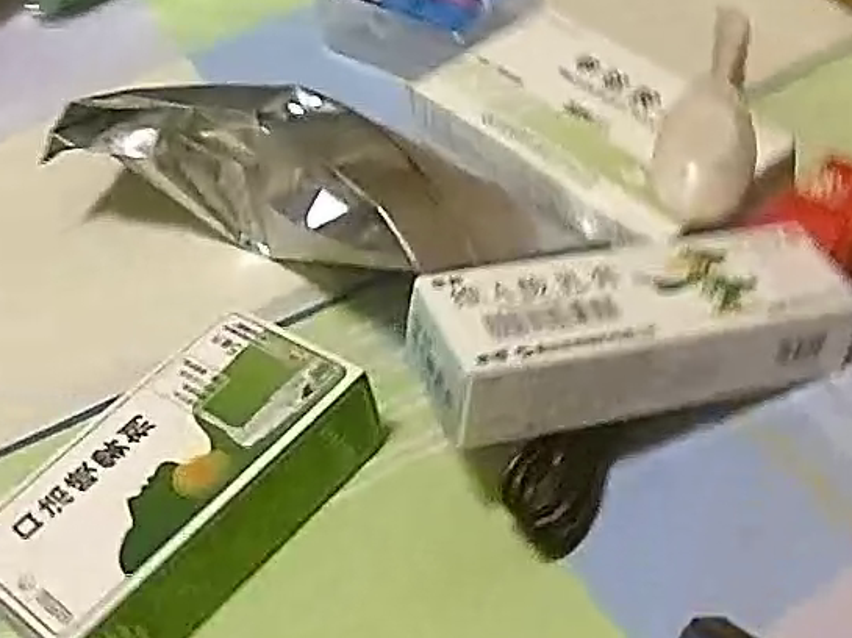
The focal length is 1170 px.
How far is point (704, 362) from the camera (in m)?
0.296
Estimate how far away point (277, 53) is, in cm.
49.3
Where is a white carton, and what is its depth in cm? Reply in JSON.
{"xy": [569, 341], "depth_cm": 28.6}
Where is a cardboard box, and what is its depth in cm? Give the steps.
Location: (214, 460)
Edges: (105, 412), (256, 569)
Span in pixels = sqrt((256 - 105)^2 + (569 - 412)^2) = 218 px
Physical span ≈ 6.1 cm
Distance from the camera = focal length * physical span / span in pixels = 1170 * 6.1 / 218 = 32.7 cm
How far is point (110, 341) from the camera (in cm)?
39.2
